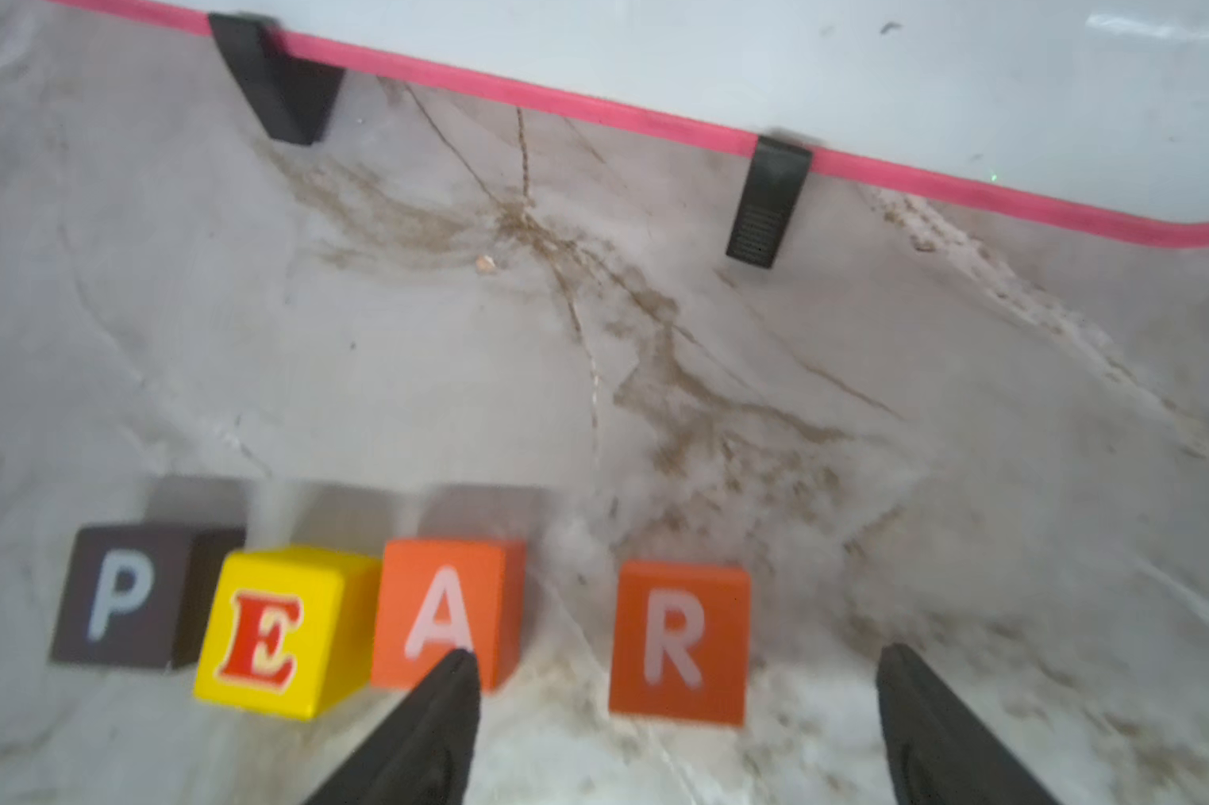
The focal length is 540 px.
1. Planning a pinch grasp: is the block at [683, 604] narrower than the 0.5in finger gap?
no
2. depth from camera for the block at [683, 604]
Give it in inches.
That's 4.7in.
